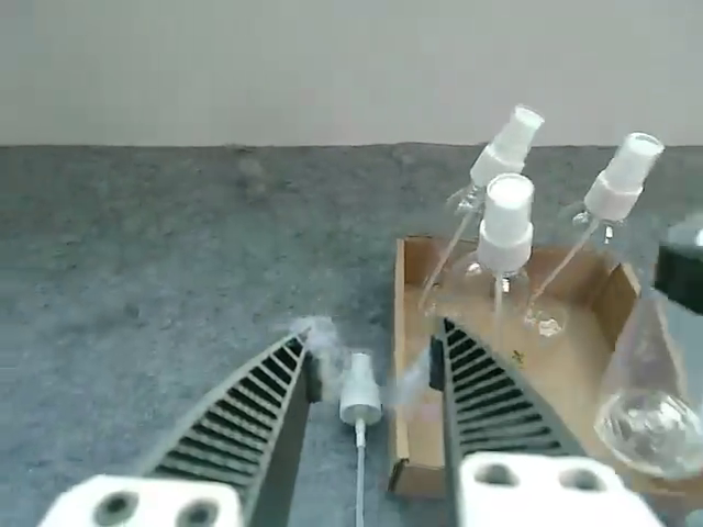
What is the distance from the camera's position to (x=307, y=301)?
334 mm

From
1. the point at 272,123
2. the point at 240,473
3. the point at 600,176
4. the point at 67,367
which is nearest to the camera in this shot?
the point at 240,473

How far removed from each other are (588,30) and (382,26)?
17.8 centimetres

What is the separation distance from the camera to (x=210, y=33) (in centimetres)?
39.5

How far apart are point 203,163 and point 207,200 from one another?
0.054 meters

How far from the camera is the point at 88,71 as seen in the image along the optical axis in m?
0.406

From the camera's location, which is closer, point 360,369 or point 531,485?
point 531,485

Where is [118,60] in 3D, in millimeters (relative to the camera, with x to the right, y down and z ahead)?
(-188, -163, 402)

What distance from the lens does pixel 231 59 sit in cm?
41.0

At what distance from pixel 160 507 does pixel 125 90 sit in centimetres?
42.7

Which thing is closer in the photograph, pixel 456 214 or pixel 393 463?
pixel 393 463

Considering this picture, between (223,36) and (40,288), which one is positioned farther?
(223,36)

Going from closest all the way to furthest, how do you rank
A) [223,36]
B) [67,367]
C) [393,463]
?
[393,463]
[67,367]
[223,36]

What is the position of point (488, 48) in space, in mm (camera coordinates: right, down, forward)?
(118, -184, 427)

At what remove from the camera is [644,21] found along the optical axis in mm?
424

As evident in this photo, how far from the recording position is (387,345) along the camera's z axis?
1.027ft

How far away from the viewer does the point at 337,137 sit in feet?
1.540

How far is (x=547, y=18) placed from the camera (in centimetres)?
41.5

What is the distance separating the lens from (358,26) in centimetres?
40.4

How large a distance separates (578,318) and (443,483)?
0.167 meters

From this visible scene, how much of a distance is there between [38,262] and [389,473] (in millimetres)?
272

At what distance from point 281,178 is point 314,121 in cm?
6.7

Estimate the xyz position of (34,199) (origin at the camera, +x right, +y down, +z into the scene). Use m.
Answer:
(-0.248, -0.050, 0.390)
